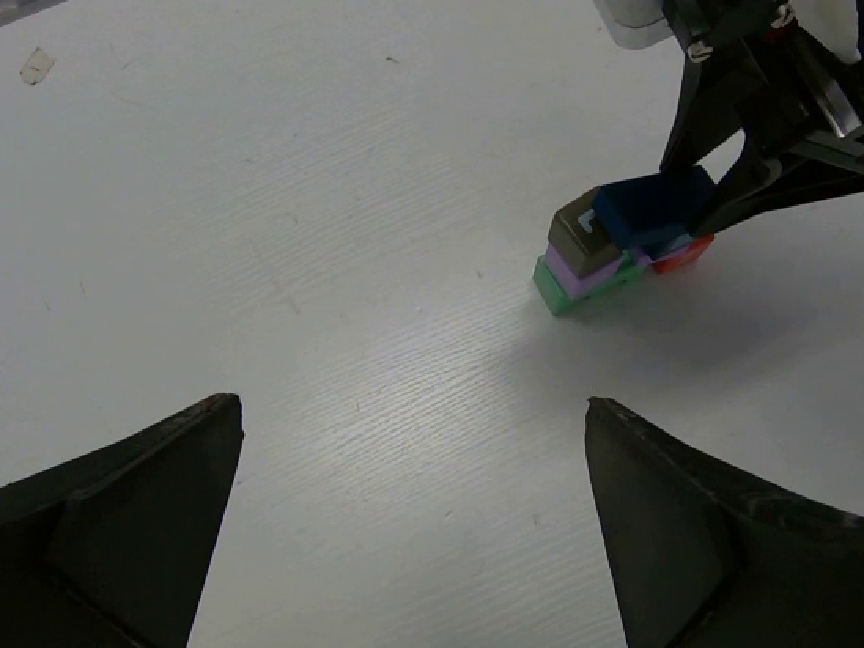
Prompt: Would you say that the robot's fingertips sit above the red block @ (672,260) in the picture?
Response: no

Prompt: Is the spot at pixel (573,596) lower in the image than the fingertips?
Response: yes

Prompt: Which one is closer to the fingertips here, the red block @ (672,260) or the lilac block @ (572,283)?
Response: the lilac block

